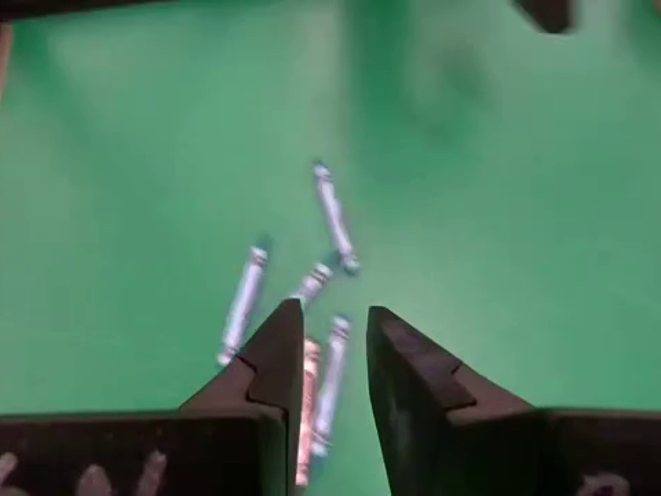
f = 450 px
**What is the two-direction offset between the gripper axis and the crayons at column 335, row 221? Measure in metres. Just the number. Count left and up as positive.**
[-0.02, -0.03]

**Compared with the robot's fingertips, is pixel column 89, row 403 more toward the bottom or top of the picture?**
bottom

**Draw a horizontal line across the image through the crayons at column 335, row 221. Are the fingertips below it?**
yes

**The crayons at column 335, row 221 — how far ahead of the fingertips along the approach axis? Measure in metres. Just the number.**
0.19

